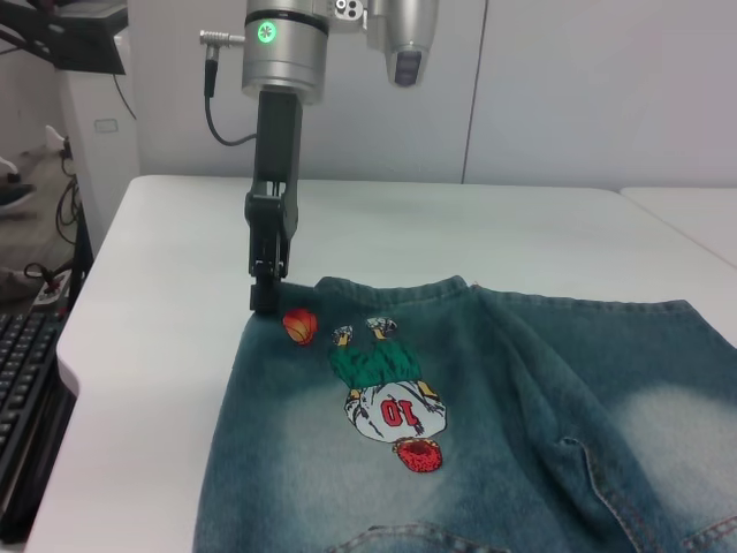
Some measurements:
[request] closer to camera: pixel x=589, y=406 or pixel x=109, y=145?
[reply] pixel x=589, y=406
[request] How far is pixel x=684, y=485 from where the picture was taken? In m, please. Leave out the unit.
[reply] 0.383
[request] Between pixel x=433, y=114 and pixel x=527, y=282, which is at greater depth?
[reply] pixel x=433, y=114
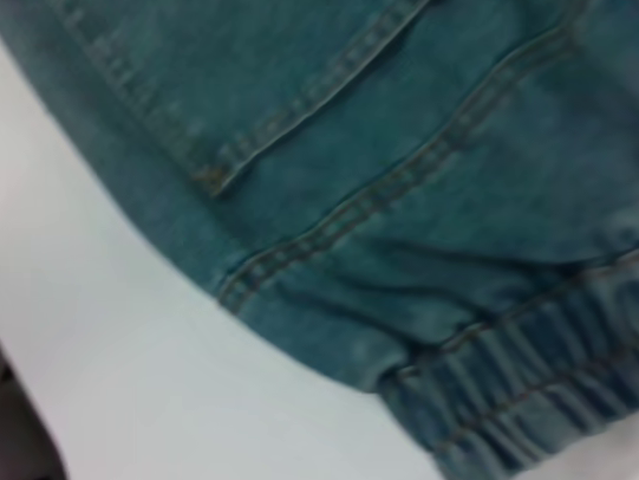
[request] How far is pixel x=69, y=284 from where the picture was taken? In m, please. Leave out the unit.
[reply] 0.287
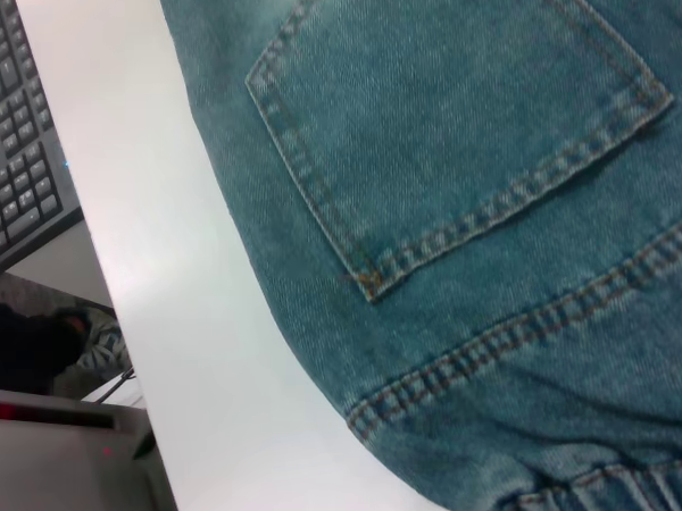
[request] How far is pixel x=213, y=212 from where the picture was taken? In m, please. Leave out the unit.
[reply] 0.299
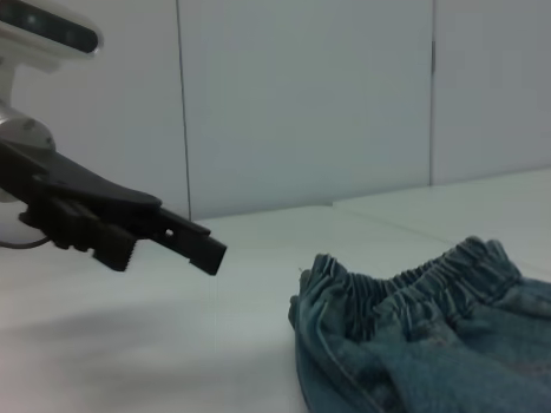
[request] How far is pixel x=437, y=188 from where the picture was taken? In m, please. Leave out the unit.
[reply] 1.062
